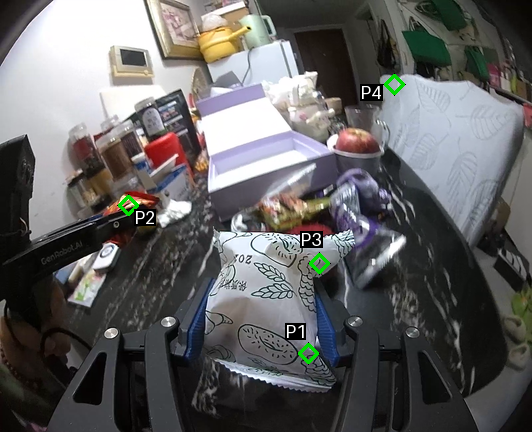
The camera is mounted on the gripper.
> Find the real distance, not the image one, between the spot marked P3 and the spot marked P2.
7 inches
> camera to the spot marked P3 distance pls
4 inches
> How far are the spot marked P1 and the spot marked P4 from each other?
44 inches
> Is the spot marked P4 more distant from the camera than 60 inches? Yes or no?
no
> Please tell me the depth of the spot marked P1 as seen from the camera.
3 inches
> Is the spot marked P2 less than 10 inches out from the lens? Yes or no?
yes
